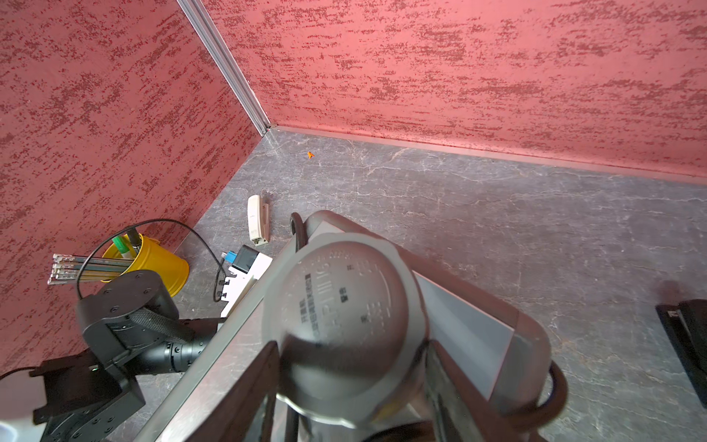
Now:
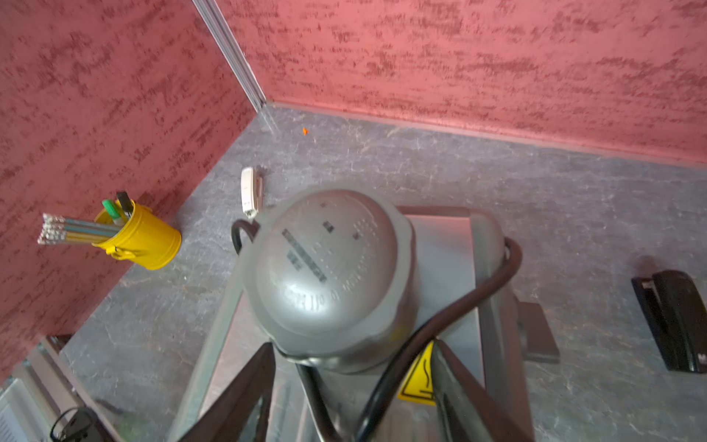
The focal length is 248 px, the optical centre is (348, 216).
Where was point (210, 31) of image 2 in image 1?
[215, 61]
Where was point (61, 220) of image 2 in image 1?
[70, 259]
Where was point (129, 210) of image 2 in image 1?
[138, 244]
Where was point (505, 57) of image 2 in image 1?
[509, 81]
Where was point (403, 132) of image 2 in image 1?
[408, 154]
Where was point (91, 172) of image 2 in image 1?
[100, 206]
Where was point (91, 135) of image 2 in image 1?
[100, 170]
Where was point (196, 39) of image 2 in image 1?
[201, 71]
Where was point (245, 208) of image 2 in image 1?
[252, 236]
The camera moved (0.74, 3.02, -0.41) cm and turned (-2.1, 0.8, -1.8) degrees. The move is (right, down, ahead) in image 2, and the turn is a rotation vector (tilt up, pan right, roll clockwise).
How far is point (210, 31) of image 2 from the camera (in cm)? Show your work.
Same point in image 1: (215, 61)
Lens distortion: small, but non-square pixels can throw off triangulation
Estimated depth ≈ 63.2 cm
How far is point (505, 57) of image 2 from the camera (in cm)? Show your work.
Same point in image 1: (509, 81)
Lens distortion: small, but non-square pixels can throw off triangulation
Estimated depth ≈ 41.5 cm
